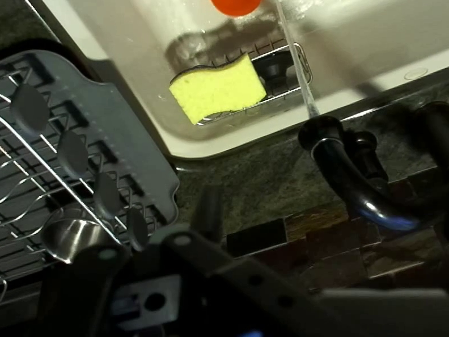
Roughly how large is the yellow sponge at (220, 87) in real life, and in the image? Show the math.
Real span ≈ 11.5 cm
Edges: (177, 101), (257, 76)
Span in the image = √((257 - 177)² + (101 - 76)²) = 84 px
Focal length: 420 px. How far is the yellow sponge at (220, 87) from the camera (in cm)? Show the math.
Depth = focal length · real span / span in the image = 420 · 11.5 / 84 = 57.5 cm
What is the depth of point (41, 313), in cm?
54.8
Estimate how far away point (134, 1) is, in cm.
61.3
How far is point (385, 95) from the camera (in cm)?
54.6
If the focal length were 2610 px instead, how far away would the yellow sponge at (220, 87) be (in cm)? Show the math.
Depth = focal length · real span / span in the image = 2610 · 11.5 / 84 = 357.3 cm
